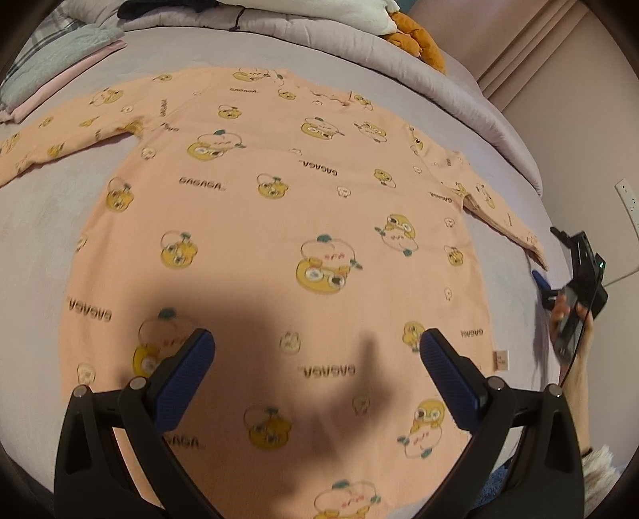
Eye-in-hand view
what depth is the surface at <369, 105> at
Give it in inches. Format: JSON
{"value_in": 11.7}
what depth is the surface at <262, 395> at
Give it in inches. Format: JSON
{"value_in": 4.4}
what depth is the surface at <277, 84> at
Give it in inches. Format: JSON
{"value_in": 9.8}
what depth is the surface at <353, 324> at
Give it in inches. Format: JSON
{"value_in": 5.9}
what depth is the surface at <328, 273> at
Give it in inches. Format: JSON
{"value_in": 6.3}
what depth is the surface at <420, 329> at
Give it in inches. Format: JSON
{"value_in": 6.5}
